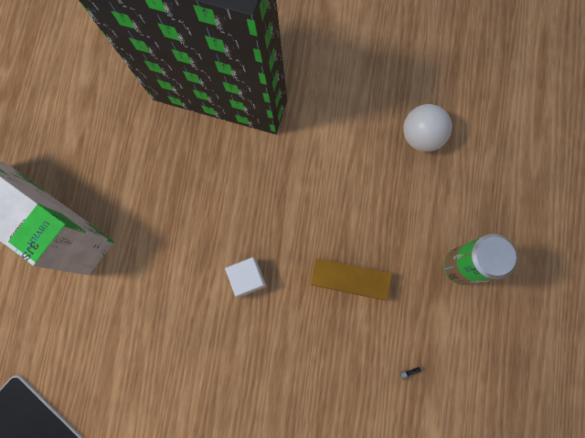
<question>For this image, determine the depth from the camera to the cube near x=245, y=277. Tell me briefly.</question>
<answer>Looks like 0.670 m.</answer>
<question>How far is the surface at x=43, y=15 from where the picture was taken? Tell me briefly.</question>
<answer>0.800 m or so.</answer>
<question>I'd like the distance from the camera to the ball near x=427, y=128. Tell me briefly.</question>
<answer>About 0.676 m from the camera.</answer>
